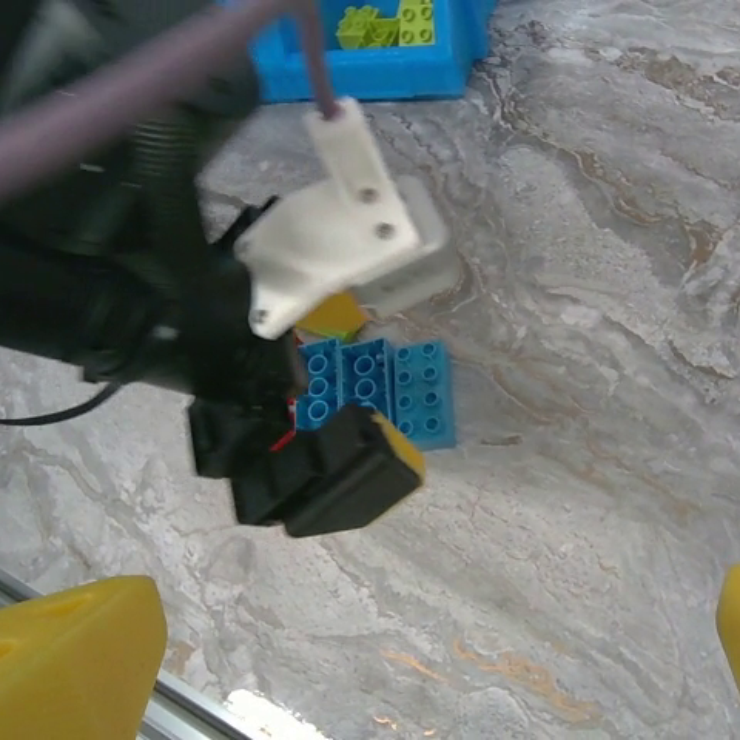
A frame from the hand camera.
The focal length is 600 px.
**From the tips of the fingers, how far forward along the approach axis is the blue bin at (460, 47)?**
Close to 16.9 inches.

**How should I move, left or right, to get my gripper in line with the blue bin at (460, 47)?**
I'm going with right.

